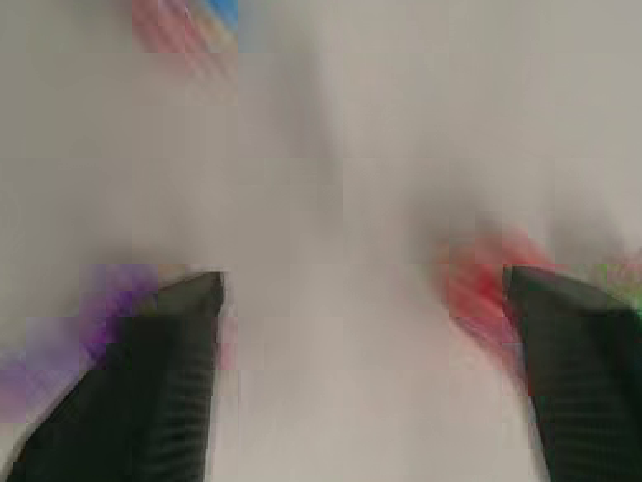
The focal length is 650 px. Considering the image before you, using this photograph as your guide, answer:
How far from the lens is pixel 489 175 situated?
0.557 ft

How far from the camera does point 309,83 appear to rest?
0.527 feet

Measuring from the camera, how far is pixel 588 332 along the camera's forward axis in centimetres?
7.3

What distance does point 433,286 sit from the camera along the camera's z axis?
15.5 centimetres

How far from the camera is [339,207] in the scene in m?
0.16

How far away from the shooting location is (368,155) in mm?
162

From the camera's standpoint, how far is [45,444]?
70 mm
